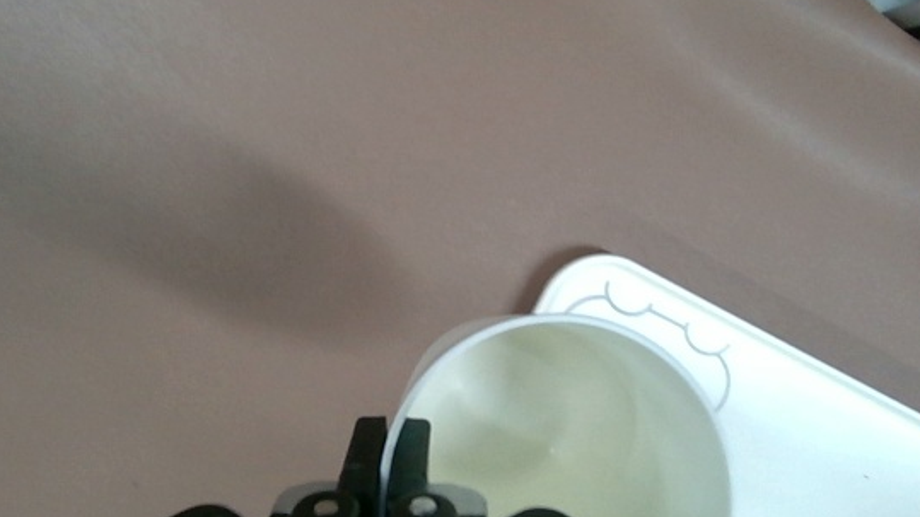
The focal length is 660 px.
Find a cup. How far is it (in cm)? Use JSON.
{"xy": [560, 412], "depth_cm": 20.8}
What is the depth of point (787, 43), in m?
0.341
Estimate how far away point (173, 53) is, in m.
0.305
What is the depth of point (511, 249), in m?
0.332
